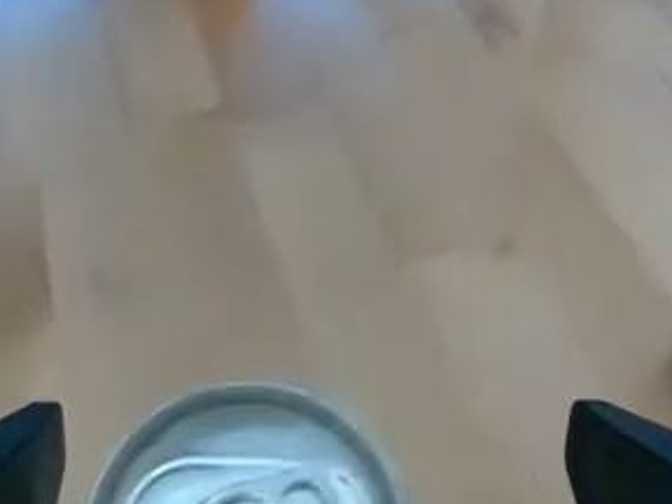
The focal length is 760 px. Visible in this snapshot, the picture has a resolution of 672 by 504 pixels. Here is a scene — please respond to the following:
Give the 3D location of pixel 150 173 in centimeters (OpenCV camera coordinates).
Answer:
(-8.5, -3.6, 33.8)

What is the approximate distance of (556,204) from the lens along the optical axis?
339mm

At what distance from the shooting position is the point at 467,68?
393mm

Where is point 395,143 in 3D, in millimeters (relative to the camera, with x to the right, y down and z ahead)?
(26, -49, 357)

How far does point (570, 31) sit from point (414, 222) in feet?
0.522

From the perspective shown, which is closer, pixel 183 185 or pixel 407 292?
pixel 407 292

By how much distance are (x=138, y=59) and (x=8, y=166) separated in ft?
0.304

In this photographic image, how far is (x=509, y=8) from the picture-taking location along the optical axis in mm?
427

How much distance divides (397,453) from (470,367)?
45mm

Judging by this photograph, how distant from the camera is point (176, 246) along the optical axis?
0.313 metres

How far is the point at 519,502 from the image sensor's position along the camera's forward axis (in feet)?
0.830

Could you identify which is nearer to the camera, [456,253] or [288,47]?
[456,253]

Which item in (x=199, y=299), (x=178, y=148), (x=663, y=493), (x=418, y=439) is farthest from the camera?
(x=178, y=148)

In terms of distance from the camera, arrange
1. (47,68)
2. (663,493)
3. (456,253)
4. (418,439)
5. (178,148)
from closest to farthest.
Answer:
1. (663,493)
2. (418,439)
3. (456,253)
4. (178,148)
5. (47,68)

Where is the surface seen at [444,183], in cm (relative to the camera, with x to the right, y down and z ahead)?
(4.6, -3.0, 34.4)

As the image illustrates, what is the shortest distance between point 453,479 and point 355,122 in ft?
0.583

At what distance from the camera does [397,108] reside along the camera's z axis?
372 mm

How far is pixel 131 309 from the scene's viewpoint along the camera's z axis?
0.958 ft

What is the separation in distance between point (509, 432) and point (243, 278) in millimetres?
116

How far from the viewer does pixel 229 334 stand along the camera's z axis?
0.943ft

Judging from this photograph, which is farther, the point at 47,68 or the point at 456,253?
the point at 47,68

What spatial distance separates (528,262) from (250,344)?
0.385 feet

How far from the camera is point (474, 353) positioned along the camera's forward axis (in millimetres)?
289
